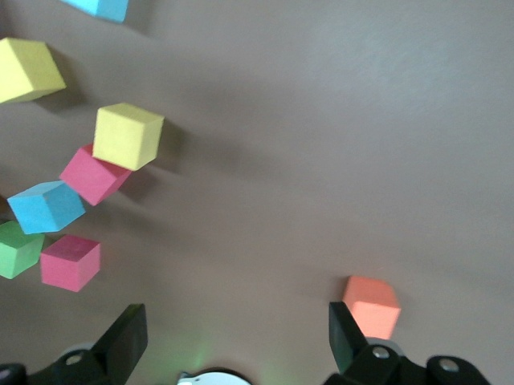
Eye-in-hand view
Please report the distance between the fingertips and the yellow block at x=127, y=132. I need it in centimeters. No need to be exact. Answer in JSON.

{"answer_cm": 29}

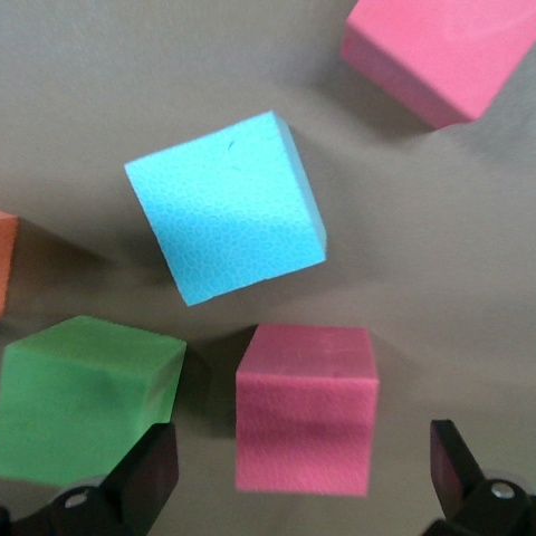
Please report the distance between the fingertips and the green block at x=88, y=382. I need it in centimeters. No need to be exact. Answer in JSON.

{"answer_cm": 10}

